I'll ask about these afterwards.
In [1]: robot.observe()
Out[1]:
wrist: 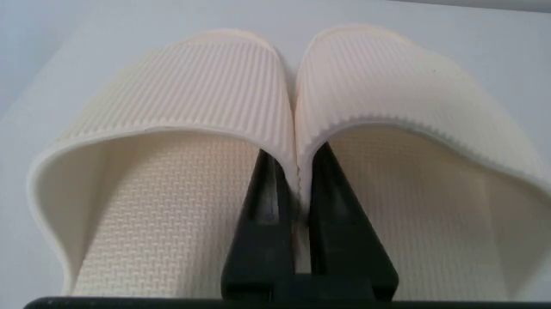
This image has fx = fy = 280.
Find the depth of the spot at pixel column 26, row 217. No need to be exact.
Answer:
6 inches.
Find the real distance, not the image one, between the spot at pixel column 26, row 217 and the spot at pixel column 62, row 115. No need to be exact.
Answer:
3 inches.
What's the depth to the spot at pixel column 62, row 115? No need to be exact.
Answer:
8 inches.
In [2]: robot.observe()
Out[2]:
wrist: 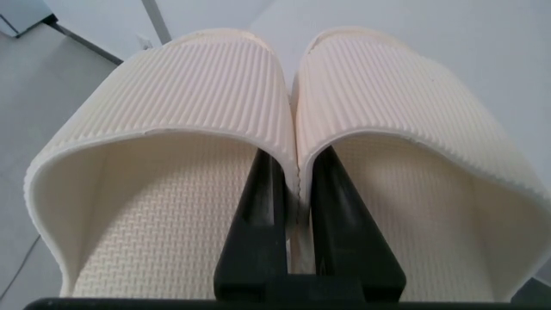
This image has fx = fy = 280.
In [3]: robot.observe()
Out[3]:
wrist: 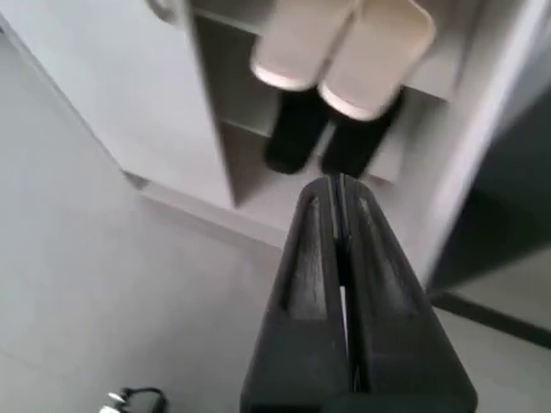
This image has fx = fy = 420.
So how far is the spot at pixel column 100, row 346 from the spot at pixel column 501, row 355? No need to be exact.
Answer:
39 inches.
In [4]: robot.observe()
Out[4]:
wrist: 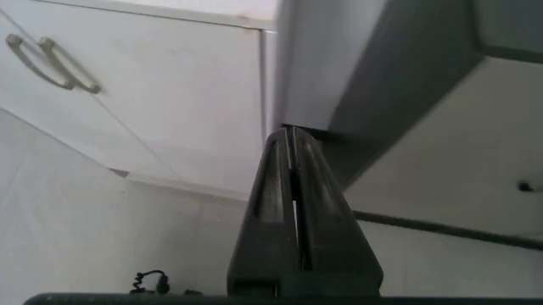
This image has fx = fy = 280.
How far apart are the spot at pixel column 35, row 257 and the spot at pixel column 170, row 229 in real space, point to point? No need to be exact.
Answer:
20 inches.
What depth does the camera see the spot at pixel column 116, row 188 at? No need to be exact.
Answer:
44 inches.
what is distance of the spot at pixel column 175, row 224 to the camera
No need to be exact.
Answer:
42 inches.
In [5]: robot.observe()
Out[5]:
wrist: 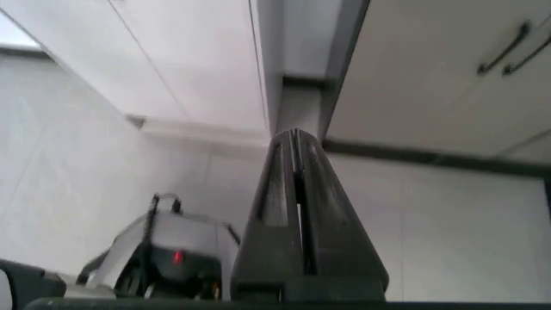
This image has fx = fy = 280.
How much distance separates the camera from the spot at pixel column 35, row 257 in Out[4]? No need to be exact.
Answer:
41 inches.
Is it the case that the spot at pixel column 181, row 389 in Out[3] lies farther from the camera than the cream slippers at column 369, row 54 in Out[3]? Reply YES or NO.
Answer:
YES.
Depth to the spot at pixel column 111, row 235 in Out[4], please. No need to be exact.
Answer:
42 inches.
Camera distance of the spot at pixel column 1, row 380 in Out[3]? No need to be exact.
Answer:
40 inches.
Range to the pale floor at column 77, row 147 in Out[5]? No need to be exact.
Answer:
47 inches.
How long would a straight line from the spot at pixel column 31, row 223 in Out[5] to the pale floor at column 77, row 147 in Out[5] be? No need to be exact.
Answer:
14 inches.
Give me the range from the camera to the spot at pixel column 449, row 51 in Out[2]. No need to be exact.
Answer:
14 inches.
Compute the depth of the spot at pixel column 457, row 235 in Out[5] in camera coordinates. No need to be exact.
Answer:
43 inches.
